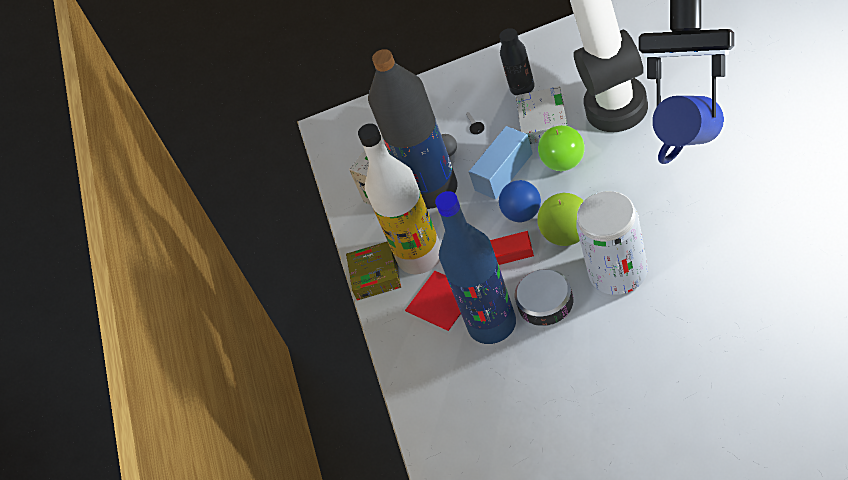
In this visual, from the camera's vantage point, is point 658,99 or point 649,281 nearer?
point 658,99

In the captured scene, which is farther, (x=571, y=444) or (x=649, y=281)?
(x=649, y=281)

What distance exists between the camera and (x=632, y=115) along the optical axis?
2.081 metres

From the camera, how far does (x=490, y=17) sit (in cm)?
327.5

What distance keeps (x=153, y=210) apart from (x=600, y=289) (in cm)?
69.5

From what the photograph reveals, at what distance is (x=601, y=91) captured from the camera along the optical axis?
2.039m

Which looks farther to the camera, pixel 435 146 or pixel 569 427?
pixel 435 146

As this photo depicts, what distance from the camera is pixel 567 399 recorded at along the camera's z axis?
72.09 inches

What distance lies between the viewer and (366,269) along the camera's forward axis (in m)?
2.027

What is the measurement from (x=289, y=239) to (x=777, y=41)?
4.206ft

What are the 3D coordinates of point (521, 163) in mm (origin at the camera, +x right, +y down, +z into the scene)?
(160, -126, 2106)

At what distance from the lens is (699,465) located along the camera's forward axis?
5.647 feet

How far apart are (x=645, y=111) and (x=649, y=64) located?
0.359m

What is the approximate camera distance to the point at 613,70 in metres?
2.014

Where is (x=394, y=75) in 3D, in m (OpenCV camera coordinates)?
(-0.044, -0.245, 1.907)

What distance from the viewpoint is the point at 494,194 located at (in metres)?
2.074

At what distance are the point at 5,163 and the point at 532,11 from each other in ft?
4.726
